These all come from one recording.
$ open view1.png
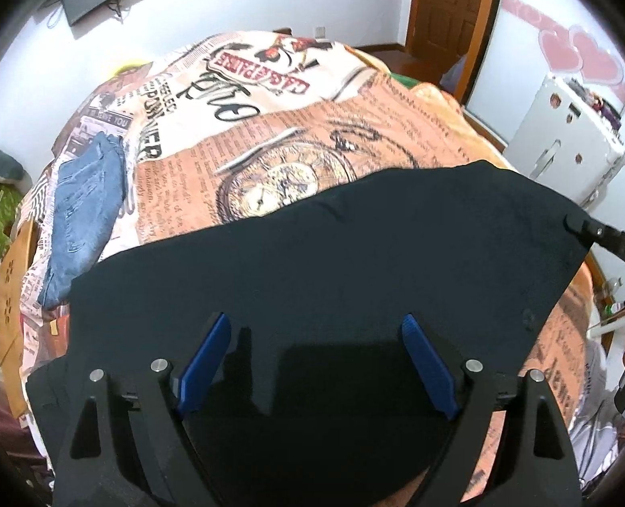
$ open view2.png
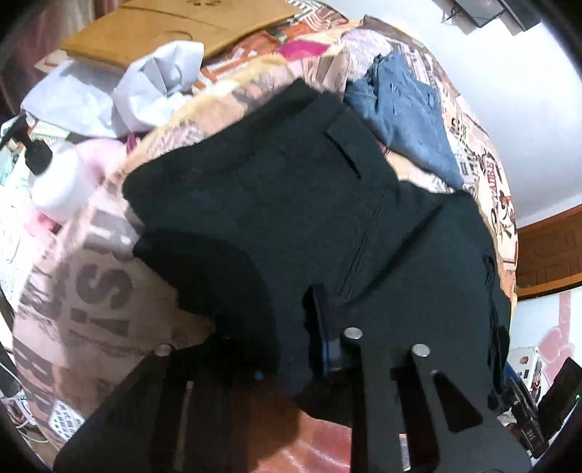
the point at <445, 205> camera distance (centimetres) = 18
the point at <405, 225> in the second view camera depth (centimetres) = 16
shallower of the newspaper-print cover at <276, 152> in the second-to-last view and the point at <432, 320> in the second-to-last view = point at <432, 320> in the second-to-last view
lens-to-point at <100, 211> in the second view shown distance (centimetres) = 7
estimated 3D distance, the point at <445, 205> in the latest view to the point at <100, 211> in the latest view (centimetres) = 26
